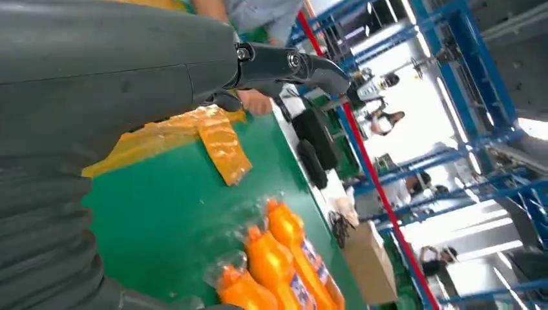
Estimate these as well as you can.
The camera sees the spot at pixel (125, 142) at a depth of 36.0 centimeters.
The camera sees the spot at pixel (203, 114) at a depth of 54.2 centimeters.
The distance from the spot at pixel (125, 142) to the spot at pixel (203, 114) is 20.0 centimeters.
